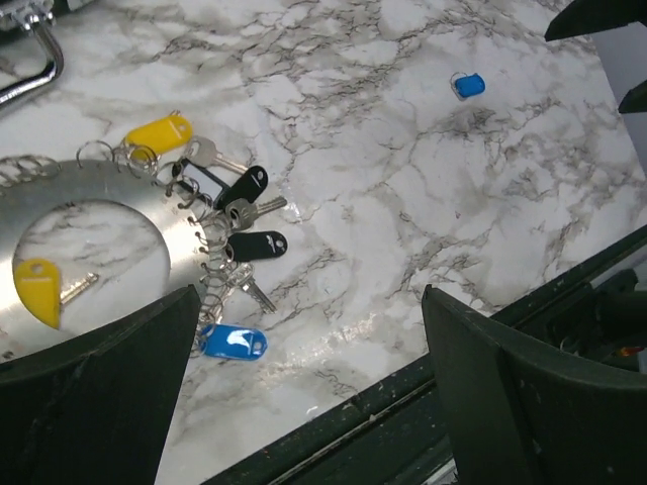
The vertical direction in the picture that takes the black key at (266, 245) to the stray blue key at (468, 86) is up.
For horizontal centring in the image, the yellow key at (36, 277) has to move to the right.
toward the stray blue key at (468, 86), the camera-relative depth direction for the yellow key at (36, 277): farther
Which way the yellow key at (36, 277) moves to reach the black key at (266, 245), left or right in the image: right.
